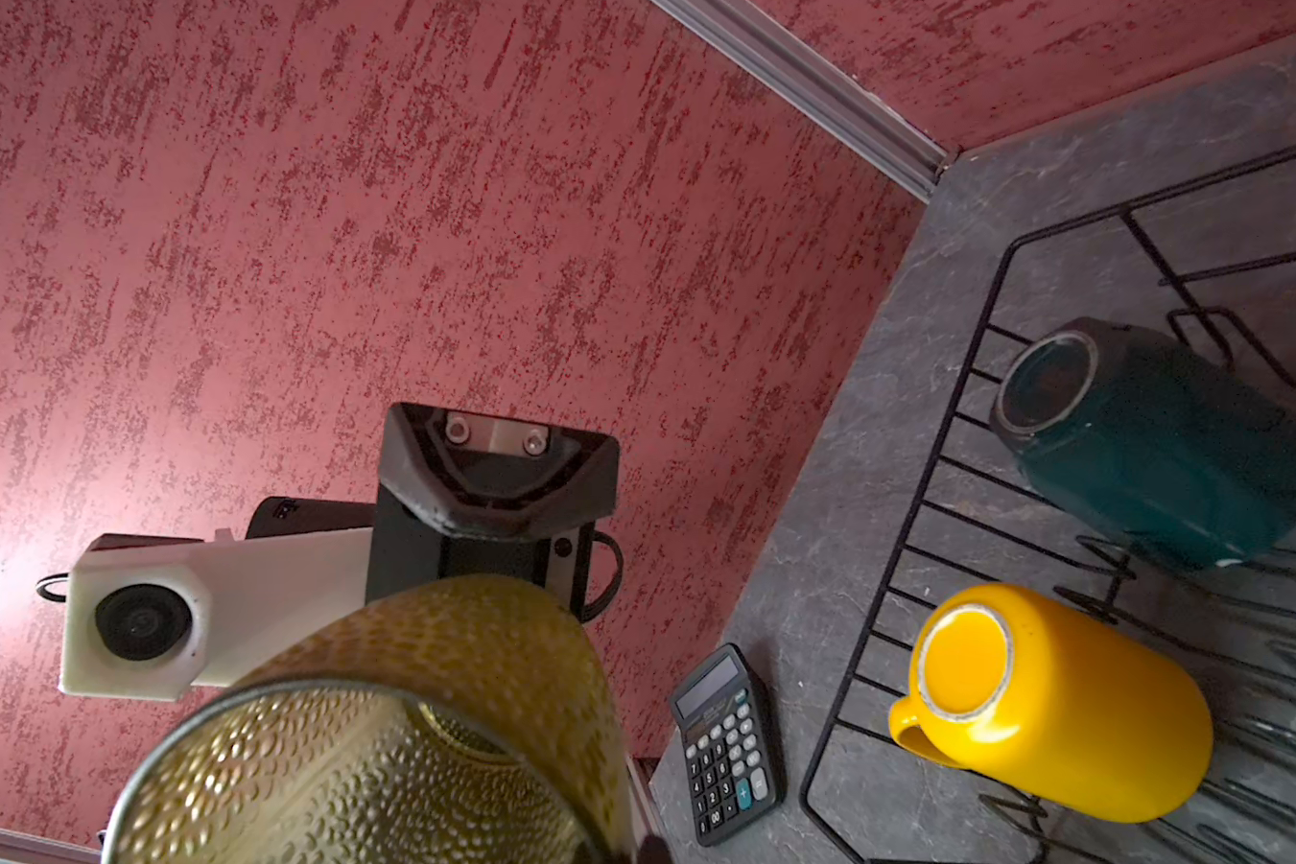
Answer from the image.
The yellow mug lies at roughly 26 cm from the camera.
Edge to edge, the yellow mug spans 8 cm.
